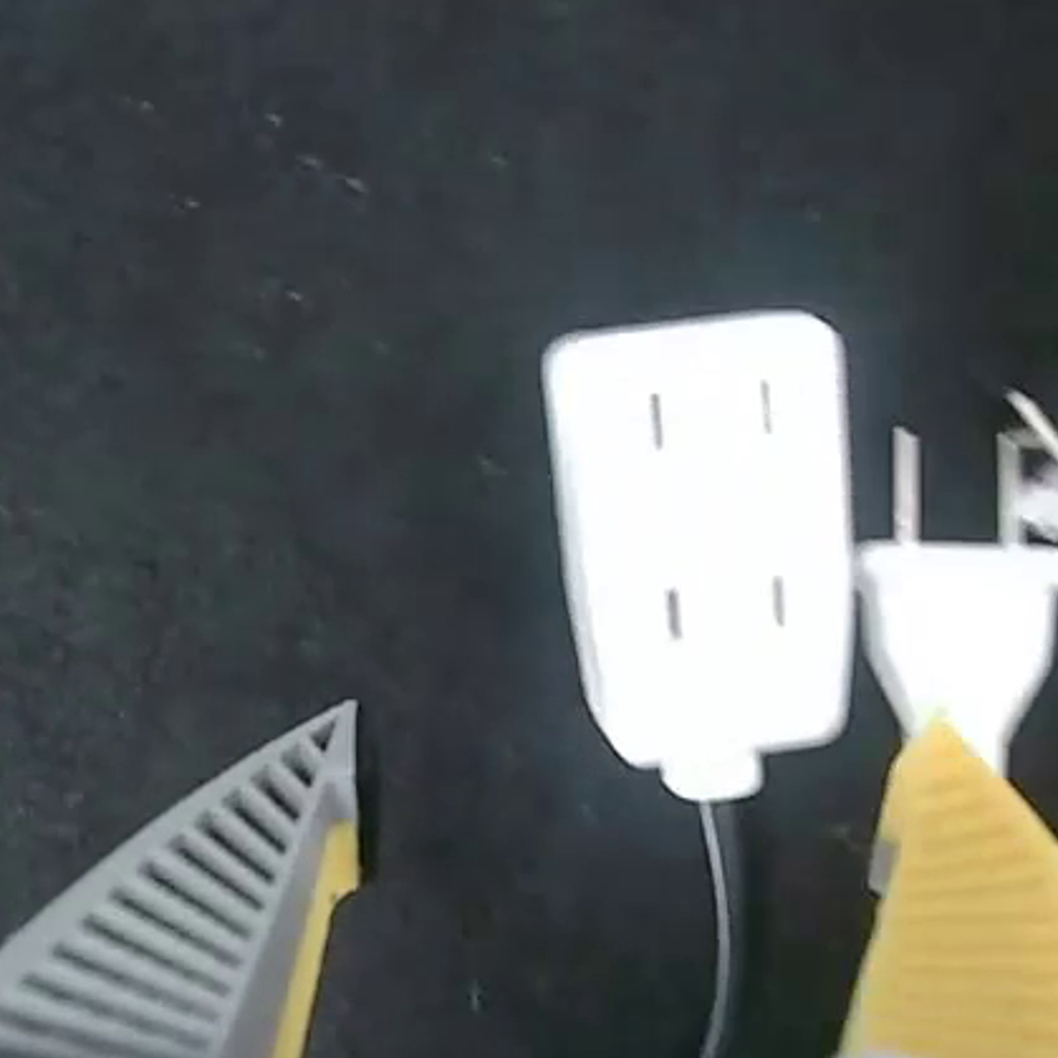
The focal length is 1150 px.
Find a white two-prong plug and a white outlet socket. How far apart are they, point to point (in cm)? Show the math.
White two-prong plug: pixel (963, 624), depth ≈ 13.3 cm
White outlet socket: pixel (698, 536), depth ≈ 12.8 cm
Gap across the image ≈ 3.3 cm
Depth gap = 13.3 - 12.8 = 0.5 cm
Straight-line distance = √(gap across the image² + depth gap²) = √(3.3² + 0.5²) = 3.3 cm
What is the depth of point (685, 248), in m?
0.14
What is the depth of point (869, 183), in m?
0.13
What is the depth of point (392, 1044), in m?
0.16
